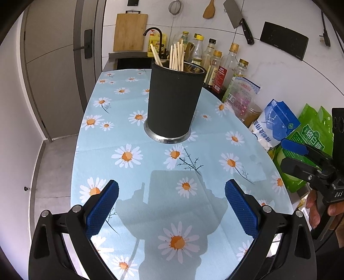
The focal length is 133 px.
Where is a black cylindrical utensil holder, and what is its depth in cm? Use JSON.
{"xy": [174, 103], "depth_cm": 23.6}
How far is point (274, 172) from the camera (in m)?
0.269
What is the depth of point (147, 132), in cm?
31.0
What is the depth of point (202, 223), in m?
0.189
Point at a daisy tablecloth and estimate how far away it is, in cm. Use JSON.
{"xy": [137, 176], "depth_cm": 23.1}
